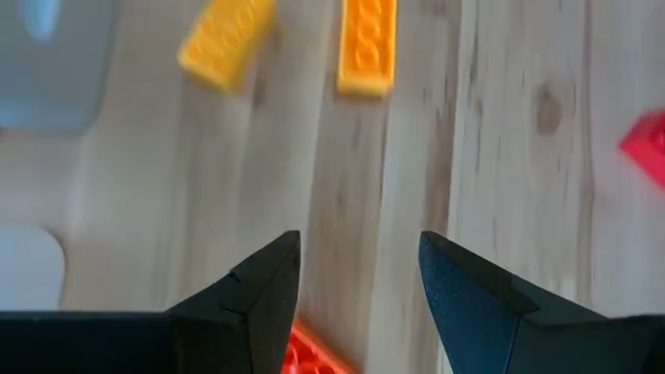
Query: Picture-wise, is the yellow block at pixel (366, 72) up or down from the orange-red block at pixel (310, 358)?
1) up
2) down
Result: 1
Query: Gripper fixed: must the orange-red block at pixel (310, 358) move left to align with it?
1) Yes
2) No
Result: 2
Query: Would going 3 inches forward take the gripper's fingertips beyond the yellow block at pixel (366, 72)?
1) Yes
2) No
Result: 2
